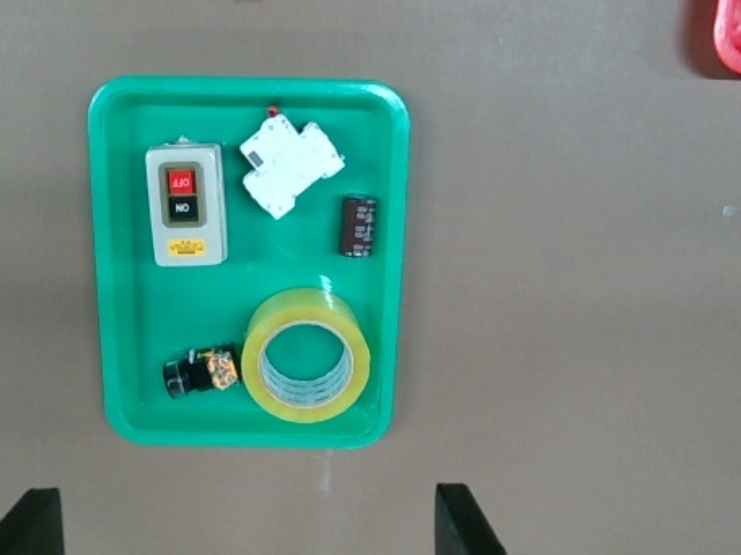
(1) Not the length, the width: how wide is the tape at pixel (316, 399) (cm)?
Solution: 10.7 centimeters
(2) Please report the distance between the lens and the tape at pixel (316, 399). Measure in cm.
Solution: 55.8 centimeters
